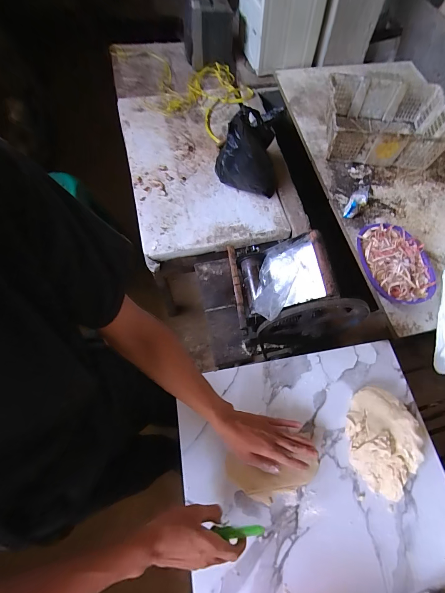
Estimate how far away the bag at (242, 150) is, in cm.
106.2
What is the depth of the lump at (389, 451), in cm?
57.8
